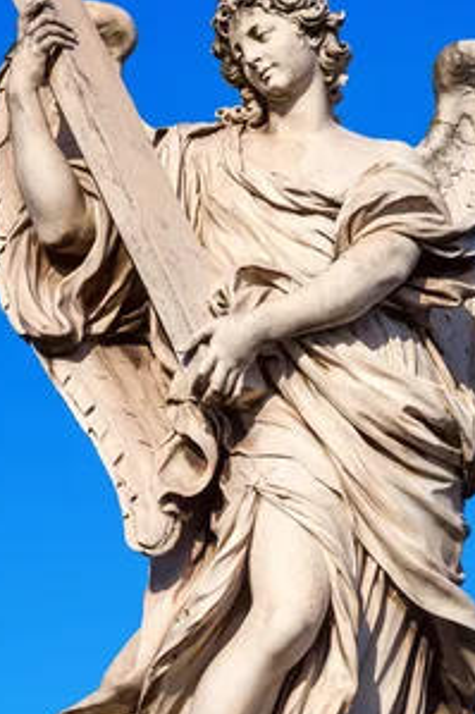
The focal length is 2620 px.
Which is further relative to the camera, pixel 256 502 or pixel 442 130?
pixel 442 130

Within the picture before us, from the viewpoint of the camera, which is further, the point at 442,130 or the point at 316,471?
the point at 442,130

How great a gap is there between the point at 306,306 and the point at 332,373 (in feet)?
0.79

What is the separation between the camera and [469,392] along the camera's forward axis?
332 inches

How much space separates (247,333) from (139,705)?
1174 millimetres

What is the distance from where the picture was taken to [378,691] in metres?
7.98

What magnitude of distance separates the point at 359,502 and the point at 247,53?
1.59m

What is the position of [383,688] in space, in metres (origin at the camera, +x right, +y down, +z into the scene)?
(0.44, 1.01, 7.99)

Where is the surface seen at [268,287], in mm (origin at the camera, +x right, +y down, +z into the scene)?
(97, -216, 8196)

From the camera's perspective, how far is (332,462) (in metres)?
7.95

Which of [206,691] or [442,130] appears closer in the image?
[206,691]

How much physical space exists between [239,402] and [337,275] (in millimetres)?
493

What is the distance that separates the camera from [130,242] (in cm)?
823

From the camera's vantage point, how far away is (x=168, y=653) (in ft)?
25.7

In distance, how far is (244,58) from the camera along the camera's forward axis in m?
8.56

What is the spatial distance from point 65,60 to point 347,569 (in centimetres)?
194

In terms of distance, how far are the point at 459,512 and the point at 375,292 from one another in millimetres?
744

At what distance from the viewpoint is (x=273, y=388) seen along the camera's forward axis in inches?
319

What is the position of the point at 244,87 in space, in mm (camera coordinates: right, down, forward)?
(24, -891, 8669)

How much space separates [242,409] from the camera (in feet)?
26.4

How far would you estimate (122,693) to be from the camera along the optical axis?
8028mm
